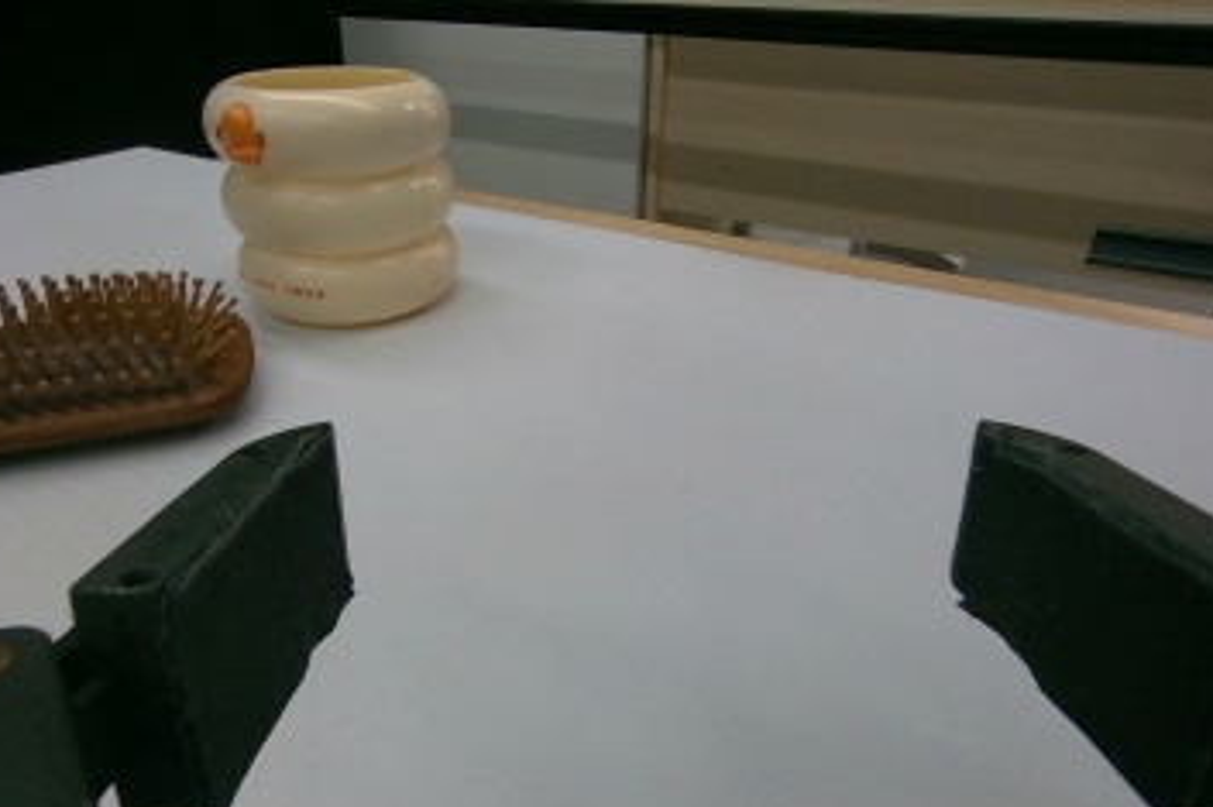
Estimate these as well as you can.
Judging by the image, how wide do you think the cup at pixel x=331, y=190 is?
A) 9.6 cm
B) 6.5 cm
A) 9.6 cm
